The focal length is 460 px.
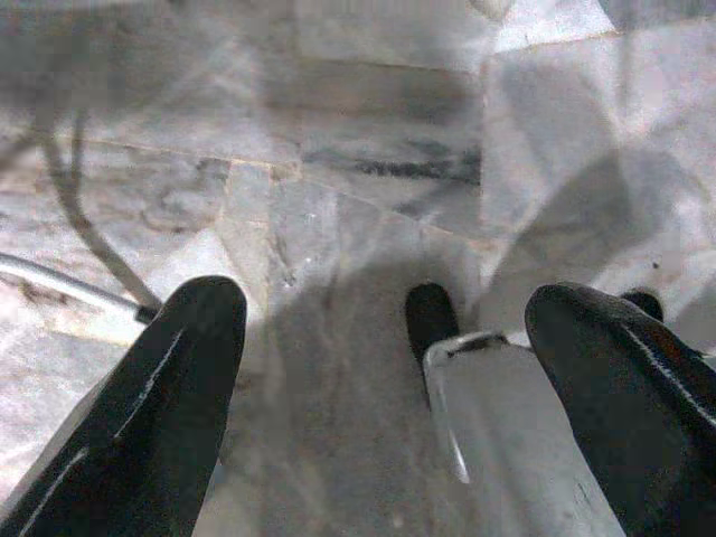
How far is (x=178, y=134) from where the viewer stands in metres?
0.671

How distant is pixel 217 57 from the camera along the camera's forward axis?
0.666 metres

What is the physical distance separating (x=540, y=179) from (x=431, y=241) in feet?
0.573

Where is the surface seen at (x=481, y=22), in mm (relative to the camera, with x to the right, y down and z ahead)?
(168, -342, 635)

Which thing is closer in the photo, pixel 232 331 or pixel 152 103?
pixel 232 331

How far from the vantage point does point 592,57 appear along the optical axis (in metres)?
0.626

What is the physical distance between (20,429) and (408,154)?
2.374 ft

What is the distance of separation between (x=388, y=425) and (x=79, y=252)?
52.9 cm

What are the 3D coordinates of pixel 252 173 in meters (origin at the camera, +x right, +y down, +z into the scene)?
(-0.159, -0.135, 0.663)

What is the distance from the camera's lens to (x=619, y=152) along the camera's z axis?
62.8 centimetres

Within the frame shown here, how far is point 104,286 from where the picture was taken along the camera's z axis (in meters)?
0.684

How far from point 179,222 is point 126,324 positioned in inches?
6.89

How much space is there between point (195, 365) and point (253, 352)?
0.617 m

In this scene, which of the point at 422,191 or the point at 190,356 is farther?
the point at 422,191

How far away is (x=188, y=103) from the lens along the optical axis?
66.9 centimetres

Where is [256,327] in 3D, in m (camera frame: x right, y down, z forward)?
(-0.153, 0.088, 0.665)

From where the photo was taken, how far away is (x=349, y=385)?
0.653 m

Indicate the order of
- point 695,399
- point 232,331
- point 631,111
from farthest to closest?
1. point 631,111
2. point 232,331
3. point 695,399

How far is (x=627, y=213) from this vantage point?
0.630 m

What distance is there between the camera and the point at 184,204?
2.204ft

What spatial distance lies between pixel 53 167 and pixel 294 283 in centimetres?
41.4

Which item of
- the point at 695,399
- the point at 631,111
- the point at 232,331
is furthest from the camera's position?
the point at 631,111
